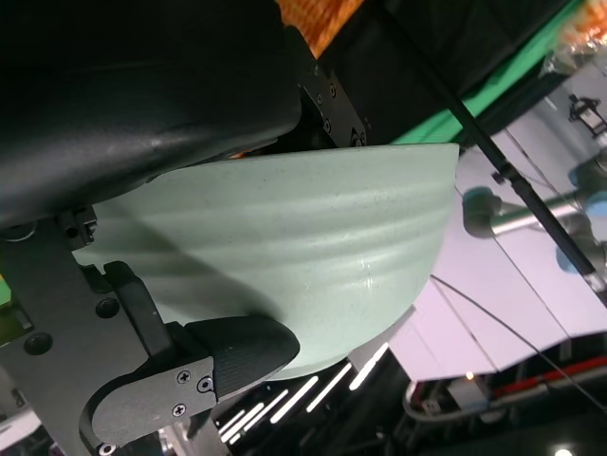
### Need depth of the spot at pixel [512, 273] from the camera.
a: 1.79 metres
b: 3.77 metres
c: 7.91 metres
a

### Depth of the spot at pixel [449, 126] from the viewer?
a: 0.78 metres
b: 1.69 metres
c: 0.36 metres
a

### The spot at pixel [527, 287] to the spot at pixel [593, 304], how far?
a: 0.27 metres
b: 0.48 metres
a

### Would the spot at pixel [238, 345] be farther from the viewpoint than the spot at pixel [593, 304]?
a: No
b: Yes
a

